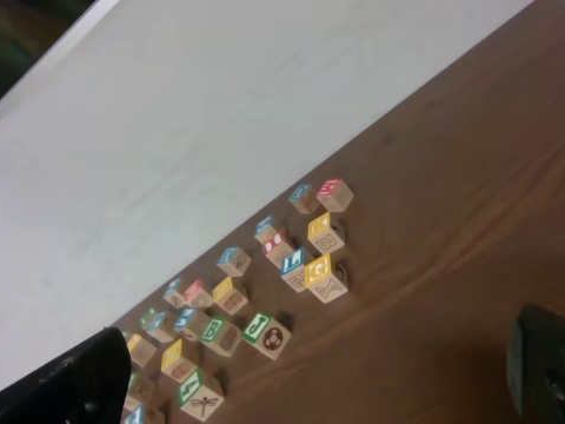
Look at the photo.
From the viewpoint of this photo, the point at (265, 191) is 634 millimetres away.
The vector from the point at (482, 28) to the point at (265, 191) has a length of 401 millimetres.
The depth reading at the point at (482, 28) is 520 millimetres.
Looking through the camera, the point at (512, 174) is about 318 millimetres away.
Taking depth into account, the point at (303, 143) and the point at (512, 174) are 333 millimetres apart.
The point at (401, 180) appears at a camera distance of 425 millimetres.
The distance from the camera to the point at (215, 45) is 525 millimetres.
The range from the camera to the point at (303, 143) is 596 millimetres.
